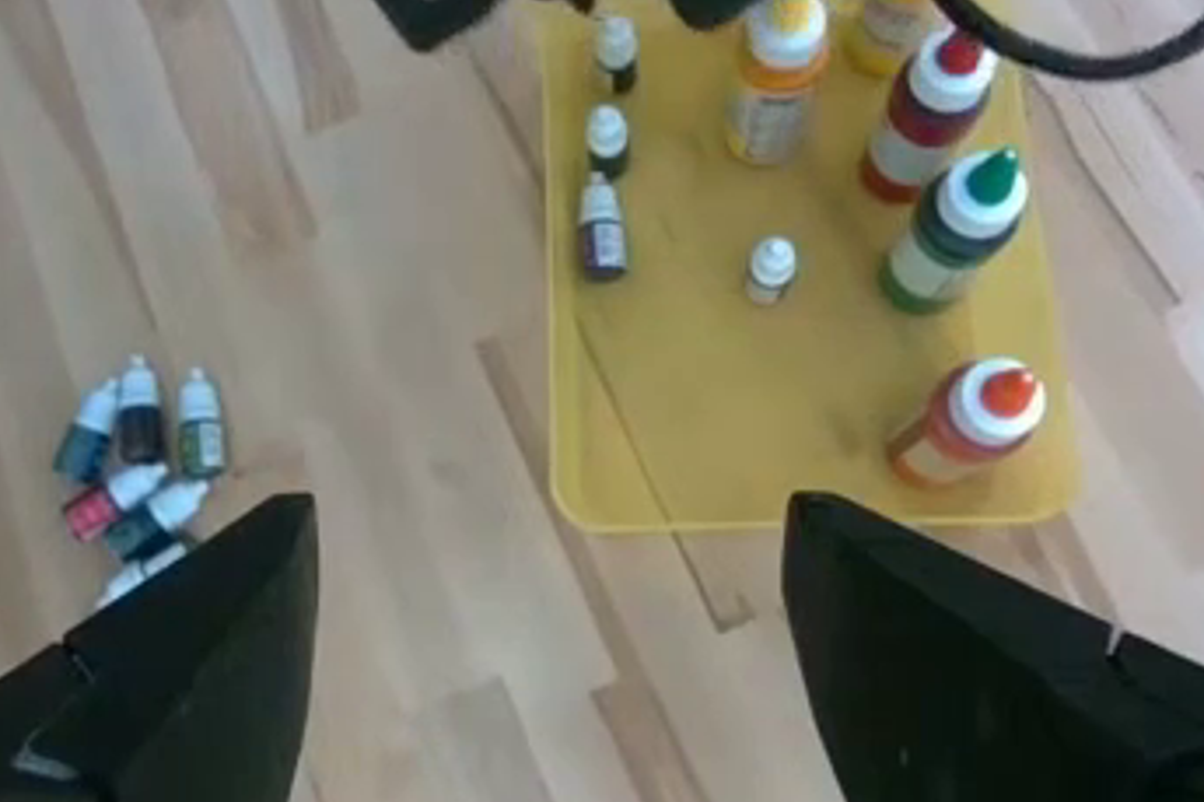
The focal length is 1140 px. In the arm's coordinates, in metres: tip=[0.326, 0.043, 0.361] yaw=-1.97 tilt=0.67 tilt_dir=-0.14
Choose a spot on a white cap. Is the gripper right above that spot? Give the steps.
White cap: pixel (607, 124)
Where the gripper would land: (675, 663)
Error right in the image ≈ -0.018 m
Error up in the image ≈ 0.217 m
Image right, in the arm's axes = (cos(yaw), sin(yaw)) = (cos(-1.97), sin(-1.97)) = (-0.389, -0.921)
Image up, in the arm's axes = (-sin(yaw), cos(yaw)) = (0.921, -0.389)
Move = error right × image right + error up × image up = -0.018 × (-0.389, -0.921) + 0.217 × (0.921, -0.389) = (0.207, -0.068) m
Target = tip + move = (0.326, 0.043) + (0.207, -0.068) = (0.533, -0.025) m
Distance to move = √(0.207² + (-0.068)²) = 0.218 m
Lined up (within 0.02 m)? 0.218 ≥ 0.02, so no
